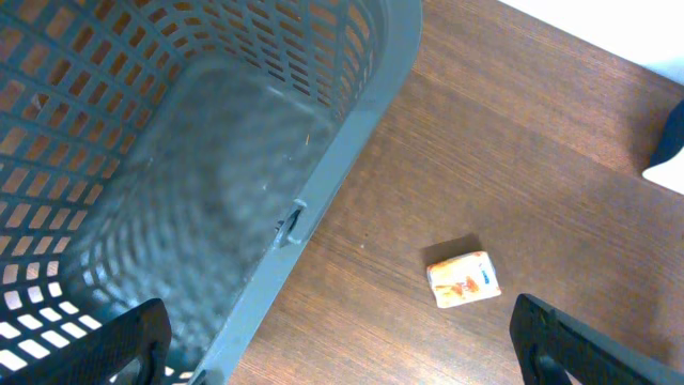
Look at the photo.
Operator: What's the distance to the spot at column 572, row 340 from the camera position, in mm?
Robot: The depth is 71 mm.
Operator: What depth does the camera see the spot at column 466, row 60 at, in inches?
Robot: Maybe 18.8 in.
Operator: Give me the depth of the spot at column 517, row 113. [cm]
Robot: The spot at column 517, row 113 sits about 46.7 cm away.
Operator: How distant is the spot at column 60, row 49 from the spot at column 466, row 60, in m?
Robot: It's about 0.458 m.
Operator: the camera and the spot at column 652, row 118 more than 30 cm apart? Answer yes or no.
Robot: yes
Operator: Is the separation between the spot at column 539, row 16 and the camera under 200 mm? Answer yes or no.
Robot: no
